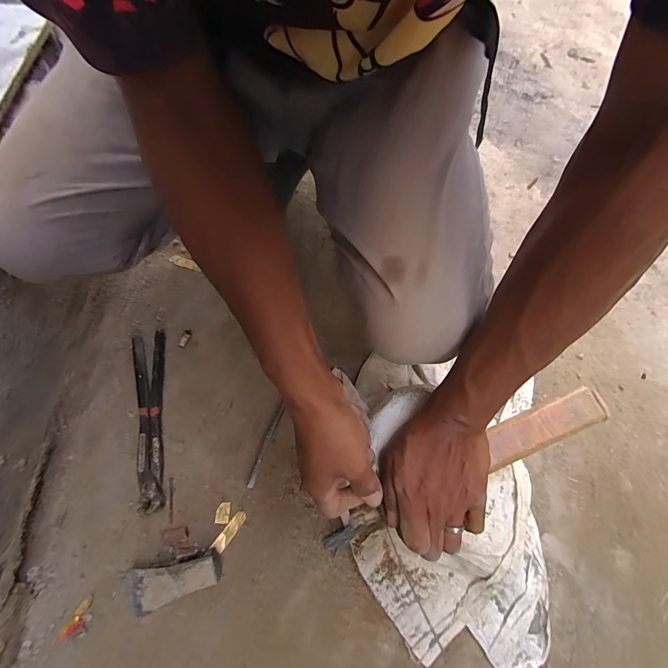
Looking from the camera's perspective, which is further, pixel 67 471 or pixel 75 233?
pixel 67 471

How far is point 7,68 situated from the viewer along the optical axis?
376mm

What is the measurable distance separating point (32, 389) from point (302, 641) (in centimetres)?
42.3

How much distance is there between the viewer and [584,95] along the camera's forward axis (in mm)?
809

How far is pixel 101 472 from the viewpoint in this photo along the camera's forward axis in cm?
44.9

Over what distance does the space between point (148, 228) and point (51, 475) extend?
0.33 metres

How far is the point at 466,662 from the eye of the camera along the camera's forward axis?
1.270 feet

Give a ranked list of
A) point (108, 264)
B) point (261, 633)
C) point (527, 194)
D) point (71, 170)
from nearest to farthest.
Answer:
point (71, 170) < point (108, 264) < point (261, 633) < point (527, 194)

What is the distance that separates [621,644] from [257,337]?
1.757 ft

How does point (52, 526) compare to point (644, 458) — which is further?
point (644, 458)

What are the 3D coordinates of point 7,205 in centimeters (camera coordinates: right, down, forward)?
(-27.7, -10.9, 29.4)

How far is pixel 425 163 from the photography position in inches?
11.49

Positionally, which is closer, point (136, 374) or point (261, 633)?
point (261, 633)

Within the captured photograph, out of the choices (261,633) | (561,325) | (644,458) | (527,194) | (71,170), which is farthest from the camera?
(527,194)

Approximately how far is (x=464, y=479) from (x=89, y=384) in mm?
491

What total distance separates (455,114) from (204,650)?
595mm

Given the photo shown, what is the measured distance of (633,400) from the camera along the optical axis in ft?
1.70

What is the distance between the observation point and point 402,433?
0.32 meters

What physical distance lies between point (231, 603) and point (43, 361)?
0.36m

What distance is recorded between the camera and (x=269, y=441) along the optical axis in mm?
473

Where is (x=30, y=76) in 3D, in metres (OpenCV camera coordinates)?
(-0.348, -0.295, 0.398)

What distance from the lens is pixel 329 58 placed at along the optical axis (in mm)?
297

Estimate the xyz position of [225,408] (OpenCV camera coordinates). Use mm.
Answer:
(-155, 105, 493)
